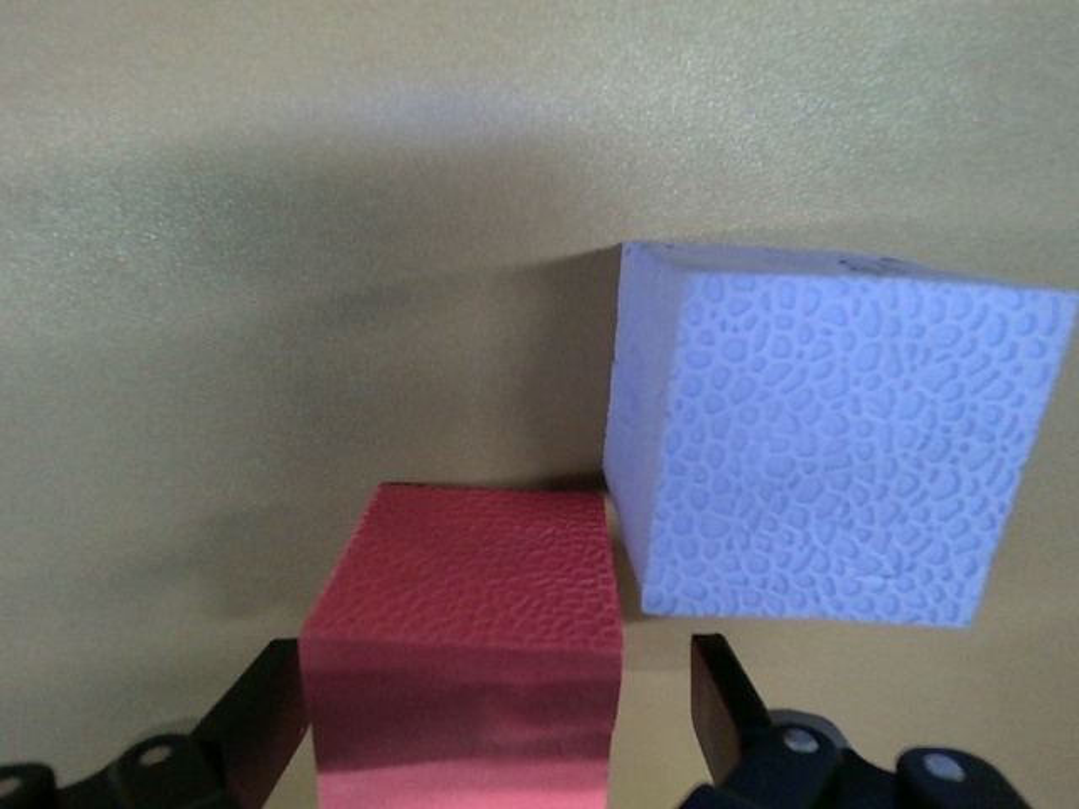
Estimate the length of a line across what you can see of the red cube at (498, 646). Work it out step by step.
Actual size ≈ 5.7 cm
Edge pixels: (300, 646), (622, 646)
Size in pixels = 622 - 300 = 322 px
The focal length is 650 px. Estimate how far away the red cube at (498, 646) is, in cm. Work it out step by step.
Distance from the camera = focal length × actual size / size in pixels = 650 × 5.7 / 322 = 11.5 cm
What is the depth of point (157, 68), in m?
0.139
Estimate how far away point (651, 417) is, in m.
0.109
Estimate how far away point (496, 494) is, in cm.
16.8
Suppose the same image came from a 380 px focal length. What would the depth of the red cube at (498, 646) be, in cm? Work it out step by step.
Distance from the camera = focal length × actual size / size in pixels = 380 × 5.7 / 322 = 6.7 cm
